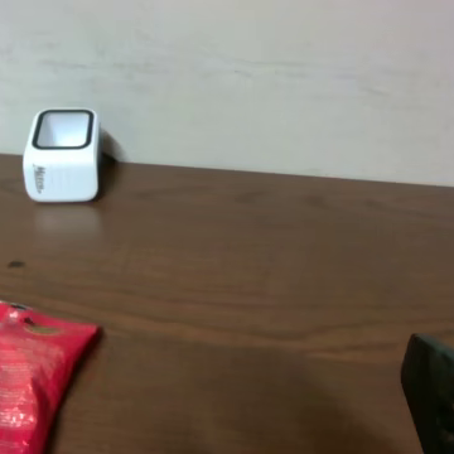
<question>I need the approach-axis distance from the fingertips to the red snack bag at [35, 344].</question>
<answer>Roughly 5.5 inches</answer>
<question>How far do I need to slide sideways to line up with the red snack bag at [35, 344]?</question>
<answer>4.1 inches left</answer>
